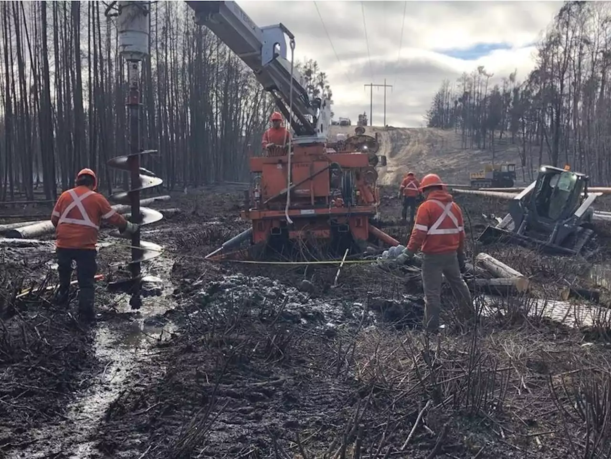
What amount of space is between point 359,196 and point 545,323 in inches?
194

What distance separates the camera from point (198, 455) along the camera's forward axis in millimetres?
3768

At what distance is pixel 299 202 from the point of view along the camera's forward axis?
1065cm

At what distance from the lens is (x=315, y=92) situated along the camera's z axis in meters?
14.1

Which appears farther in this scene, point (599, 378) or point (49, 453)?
point (599, 378)

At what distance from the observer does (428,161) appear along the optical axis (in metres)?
66.0

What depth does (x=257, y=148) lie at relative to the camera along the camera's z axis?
51812mm

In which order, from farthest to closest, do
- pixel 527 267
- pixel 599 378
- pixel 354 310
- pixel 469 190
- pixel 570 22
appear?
pixel 570 22 > pixel 469 190 > pixel 527 267 > pixel 354 310 > pixel 599 378

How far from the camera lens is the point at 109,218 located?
6.95 meters

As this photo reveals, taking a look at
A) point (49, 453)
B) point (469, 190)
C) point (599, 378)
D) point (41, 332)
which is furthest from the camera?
point (469, 190)

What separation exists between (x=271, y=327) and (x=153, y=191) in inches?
1079

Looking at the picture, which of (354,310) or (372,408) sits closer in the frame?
(372,408)

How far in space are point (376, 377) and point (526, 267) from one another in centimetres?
649

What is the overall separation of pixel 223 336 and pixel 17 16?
20.5 m

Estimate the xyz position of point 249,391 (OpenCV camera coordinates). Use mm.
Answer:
(-442, 1277, 4805)

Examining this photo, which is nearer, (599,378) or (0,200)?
(599,378)

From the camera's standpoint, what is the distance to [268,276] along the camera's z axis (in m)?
9.24

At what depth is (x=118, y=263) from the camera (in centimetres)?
1062

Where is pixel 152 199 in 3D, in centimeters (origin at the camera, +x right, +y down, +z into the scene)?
(-617, -122, 2461)

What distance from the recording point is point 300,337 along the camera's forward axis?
6105 millimetres

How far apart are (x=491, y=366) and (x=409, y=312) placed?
111 inches

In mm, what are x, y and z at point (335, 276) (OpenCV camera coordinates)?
(450, 691, 9055)

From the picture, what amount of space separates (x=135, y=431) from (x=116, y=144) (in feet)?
90.0
